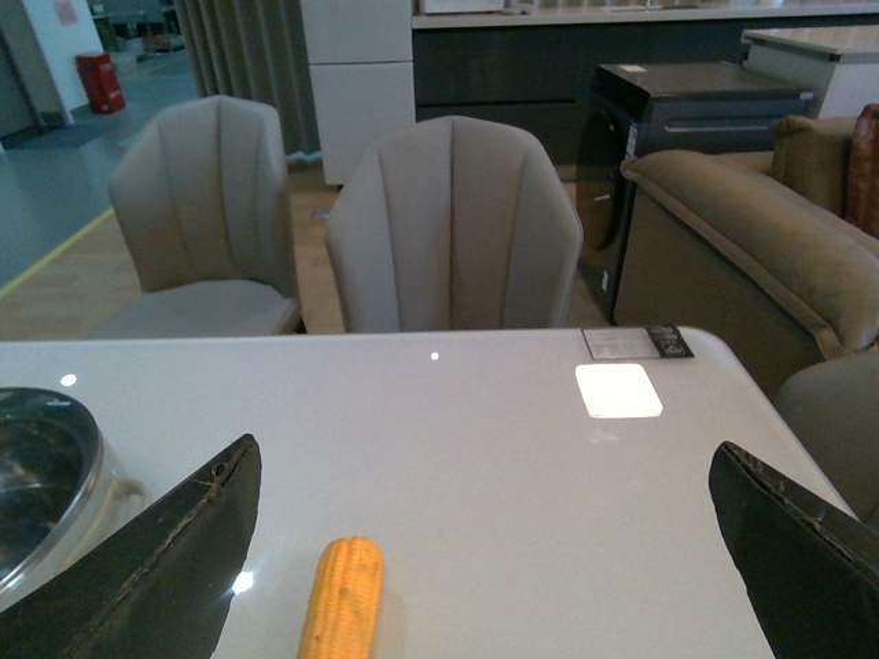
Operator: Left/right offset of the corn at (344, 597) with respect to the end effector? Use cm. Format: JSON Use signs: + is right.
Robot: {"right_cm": -7.6}
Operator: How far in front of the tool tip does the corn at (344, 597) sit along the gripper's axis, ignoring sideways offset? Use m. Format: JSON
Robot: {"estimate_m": 0.163}
